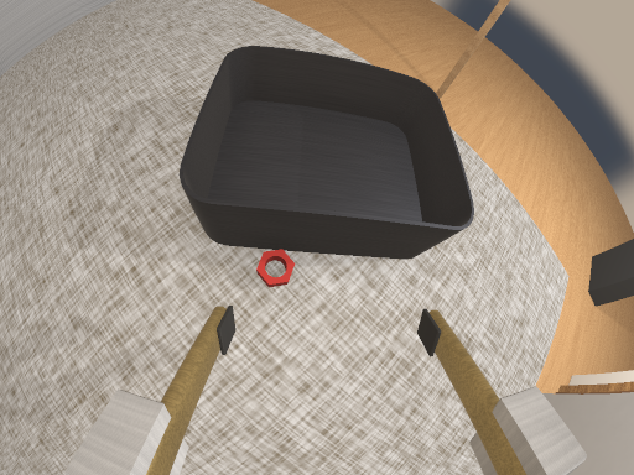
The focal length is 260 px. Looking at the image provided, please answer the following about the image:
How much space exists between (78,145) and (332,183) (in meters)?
0.300

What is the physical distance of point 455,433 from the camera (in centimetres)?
18.3

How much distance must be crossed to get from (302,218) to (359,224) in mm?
36

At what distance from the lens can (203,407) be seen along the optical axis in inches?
6.25

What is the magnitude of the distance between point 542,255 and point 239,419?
424mm

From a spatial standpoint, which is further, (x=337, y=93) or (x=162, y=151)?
(x=337, y=93)

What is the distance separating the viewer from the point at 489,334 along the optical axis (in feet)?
0.743

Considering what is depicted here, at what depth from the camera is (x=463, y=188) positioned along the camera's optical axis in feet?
0.621

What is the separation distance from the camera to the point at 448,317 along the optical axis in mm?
224

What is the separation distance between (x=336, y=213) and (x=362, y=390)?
14.4 cm

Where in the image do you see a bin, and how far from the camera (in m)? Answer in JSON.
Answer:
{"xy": [323, 158], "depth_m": 0.252}

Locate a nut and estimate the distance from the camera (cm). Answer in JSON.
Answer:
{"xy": [275, 257], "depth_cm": 20.4}

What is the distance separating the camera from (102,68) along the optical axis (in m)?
0.250

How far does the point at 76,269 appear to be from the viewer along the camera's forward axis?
0.550ft

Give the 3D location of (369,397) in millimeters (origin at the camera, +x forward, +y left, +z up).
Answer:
(186, -43, -131)

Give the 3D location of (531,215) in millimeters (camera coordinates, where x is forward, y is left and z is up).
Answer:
(1246, -1320, 133)

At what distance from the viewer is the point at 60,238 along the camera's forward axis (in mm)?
171

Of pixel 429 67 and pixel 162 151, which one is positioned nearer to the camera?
pixel 162 151

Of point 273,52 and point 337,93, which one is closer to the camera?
point 273,52
